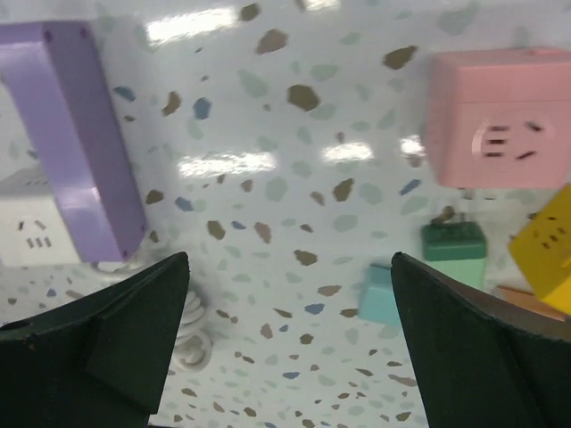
Input: To make more packing room between the gripper and the yellow cube @ x=540, y=250, which direction should the yellow cube @ x=540, y=250 be pushed, as seen from the camera, left or right?
(A) right (B) left
Output: A
Input: Does the right side of the frame lie nearer to the yellow cube @ x=540, y=250 than the left side does?
(A) yes (B) no
Output: A
Input: Which side, right or left, should the arm veer to deliberately nudge the pink socket cube @ x=498, y=133?
(A) right (B) left
Output: A
